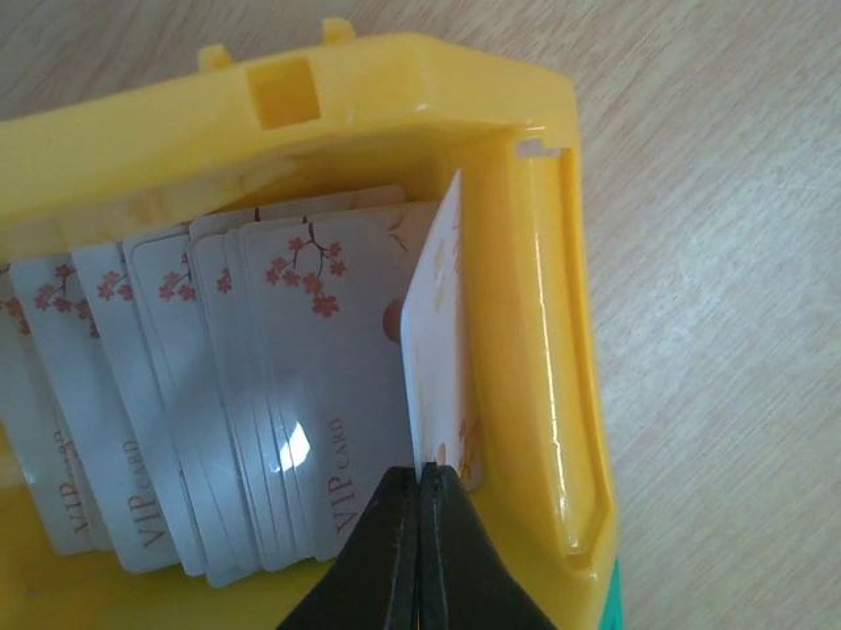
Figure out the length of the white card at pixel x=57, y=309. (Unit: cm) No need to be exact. Approximately 8 cm
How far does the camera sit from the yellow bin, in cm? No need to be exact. Approximately 6 cm
